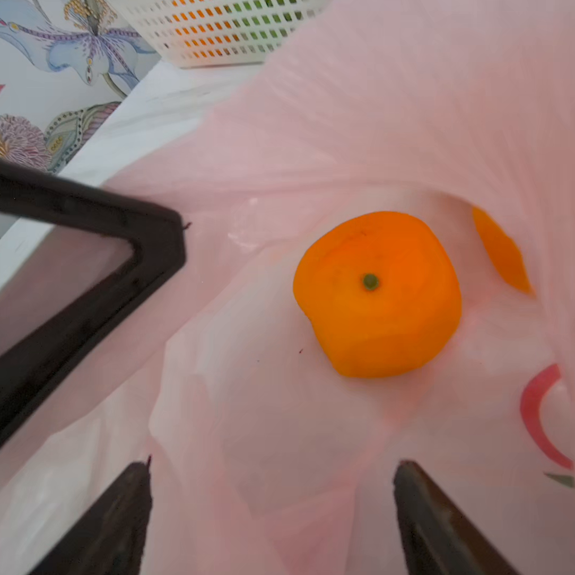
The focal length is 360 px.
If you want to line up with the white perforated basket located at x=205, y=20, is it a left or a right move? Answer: Left.
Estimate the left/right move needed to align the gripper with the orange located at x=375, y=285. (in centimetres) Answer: Right 4.5 cm.
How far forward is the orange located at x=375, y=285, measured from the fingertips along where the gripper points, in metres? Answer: Around 0.078 m.
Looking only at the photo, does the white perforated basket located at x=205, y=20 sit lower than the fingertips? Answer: No.
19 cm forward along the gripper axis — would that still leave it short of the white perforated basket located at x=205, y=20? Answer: Yes.
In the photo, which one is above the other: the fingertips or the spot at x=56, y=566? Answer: The fingertips.
